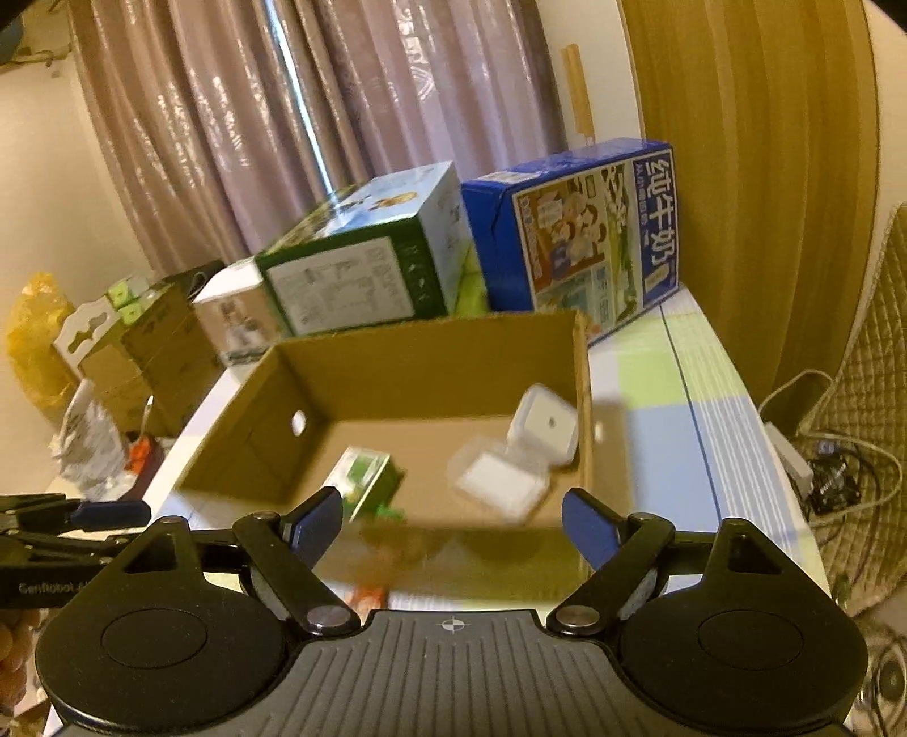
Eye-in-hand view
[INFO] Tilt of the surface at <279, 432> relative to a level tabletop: 90 degrees
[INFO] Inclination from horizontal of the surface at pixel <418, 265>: 89 degrees
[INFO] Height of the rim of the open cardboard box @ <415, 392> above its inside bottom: 12.9 cm
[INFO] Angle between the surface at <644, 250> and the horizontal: 88 degrees
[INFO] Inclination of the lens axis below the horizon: 37 degrees
